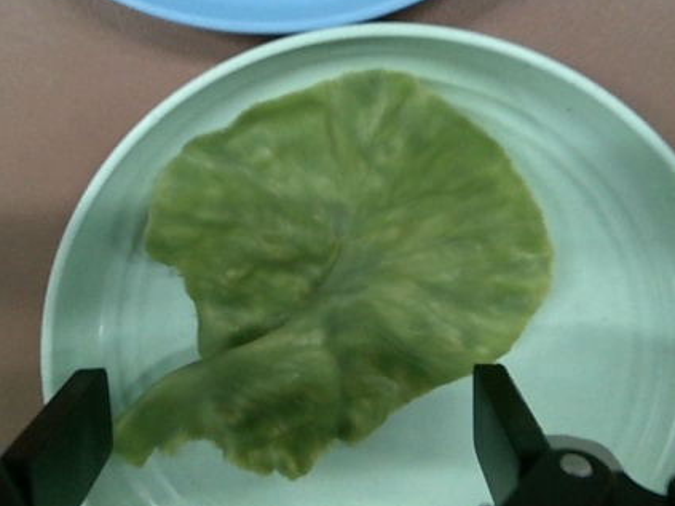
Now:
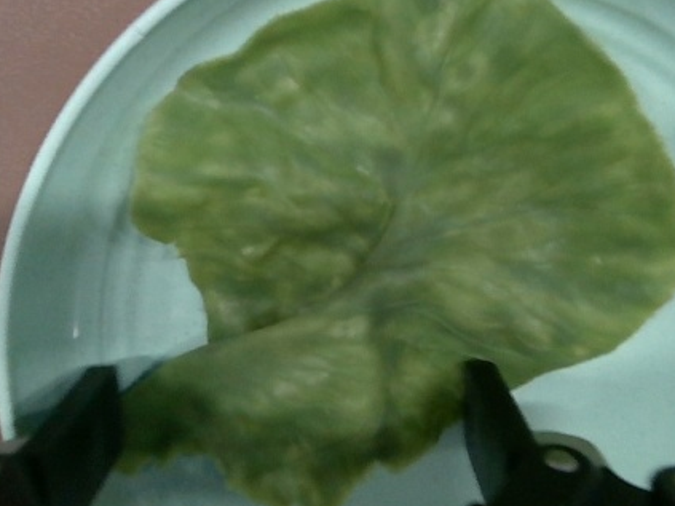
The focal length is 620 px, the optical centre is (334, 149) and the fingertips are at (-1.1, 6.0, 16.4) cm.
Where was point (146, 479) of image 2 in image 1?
[156, 458]
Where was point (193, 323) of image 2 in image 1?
[188, 325]
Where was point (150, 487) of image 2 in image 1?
[161, 462]
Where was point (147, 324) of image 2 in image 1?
[153, 325]
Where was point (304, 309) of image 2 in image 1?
[271, 318]
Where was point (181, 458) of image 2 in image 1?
[185, 442]
